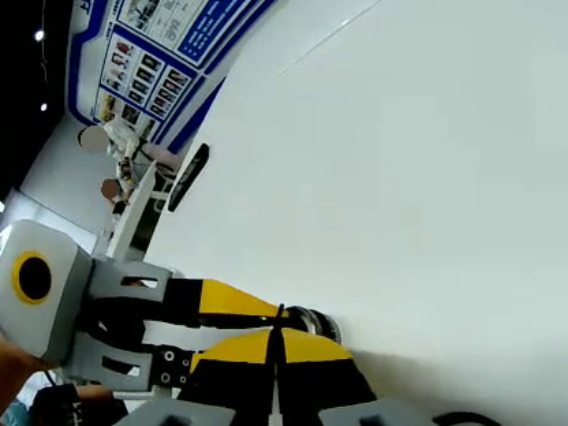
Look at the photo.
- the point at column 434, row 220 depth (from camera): 125 mm.
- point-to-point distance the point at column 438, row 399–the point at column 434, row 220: 81 mm.
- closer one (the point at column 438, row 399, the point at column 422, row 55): The point at column 438, row 399.
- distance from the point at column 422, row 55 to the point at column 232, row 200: 256 mm.
